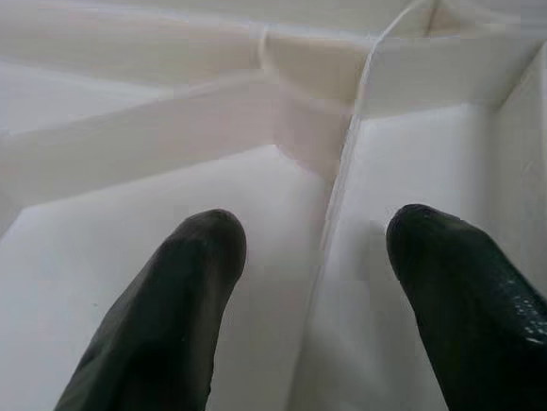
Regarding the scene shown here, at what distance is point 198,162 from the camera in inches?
5.82

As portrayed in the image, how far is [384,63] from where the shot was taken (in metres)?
0.136

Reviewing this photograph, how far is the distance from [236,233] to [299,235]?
1.42 inches

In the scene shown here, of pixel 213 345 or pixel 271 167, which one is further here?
pixel 271 167

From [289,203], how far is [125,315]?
7.9cm

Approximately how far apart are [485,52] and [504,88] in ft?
0.050

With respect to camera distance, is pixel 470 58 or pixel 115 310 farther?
pixel 470 58

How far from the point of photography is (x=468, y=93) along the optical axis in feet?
0.455

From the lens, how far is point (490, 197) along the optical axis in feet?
0.387

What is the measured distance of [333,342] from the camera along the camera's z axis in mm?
97

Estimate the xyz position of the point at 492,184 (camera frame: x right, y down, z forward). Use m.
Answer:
(0.071, -0.007, 0.121)

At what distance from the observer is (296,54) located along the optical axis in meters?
0.142

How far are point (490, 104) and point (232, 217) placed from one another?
110 mm

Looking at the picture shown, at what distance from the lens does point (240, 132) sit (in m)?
0.146

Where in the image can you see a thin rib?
[344, 186]

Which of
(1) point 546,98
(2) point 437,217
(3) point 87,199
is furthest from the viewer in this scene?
(3) point 87,199

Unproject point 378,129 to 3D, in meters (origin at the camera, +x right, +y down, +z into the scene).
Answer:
(0.038, -0.027, 0.138)

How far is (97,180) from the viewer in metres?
0.162
